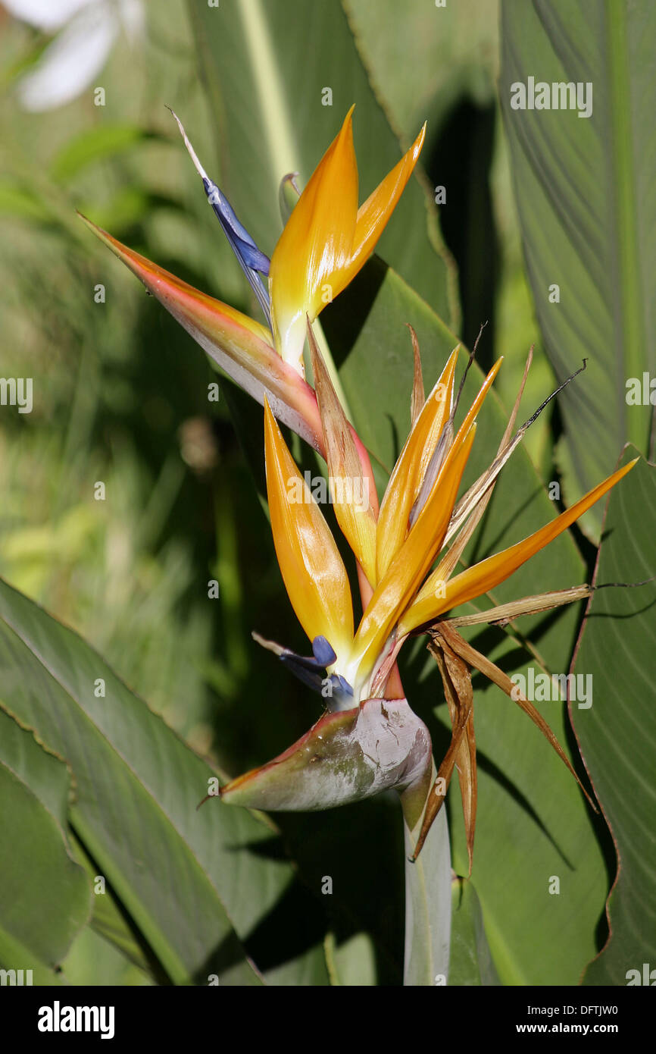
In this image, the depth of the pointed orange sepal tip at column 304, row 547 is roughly 39.4 centimetres.
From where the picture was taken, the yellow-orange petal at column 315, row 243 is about 42.9 centimetres away.
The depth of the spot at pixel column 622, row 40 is 59.4 centimetres.
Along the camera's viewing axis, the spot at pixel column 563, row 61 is 61.8 centimetres out.
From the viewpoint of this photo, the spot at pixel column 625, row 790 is 56.7 centimetres away.
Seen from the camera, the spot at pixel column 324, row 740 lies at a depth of 37.4 centimetres.
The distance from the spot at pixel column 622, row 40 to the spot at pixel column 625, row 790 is 37.8 centimetres.
